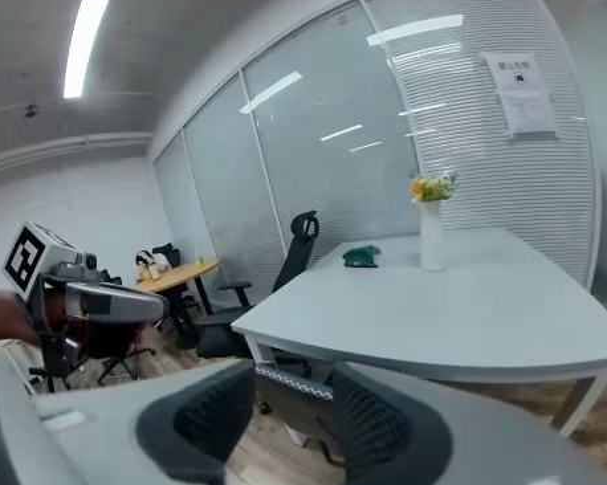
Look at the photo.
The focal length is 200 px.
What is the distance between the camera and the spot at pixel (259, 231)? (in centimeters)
Approximately 185.3 centimeters.
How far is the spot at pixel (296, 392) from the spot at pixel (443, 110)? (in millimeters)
The distance is about 1434 millimeters.
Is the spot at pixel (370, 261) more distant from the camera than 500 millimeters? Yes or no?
Yes
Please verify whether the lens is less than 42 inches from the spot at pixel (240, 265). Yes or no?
No
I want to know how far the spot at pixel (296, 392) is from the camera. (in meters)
About 0.248 meters.
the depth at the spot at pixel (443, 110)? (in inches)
Estimated at 36.1 inches.
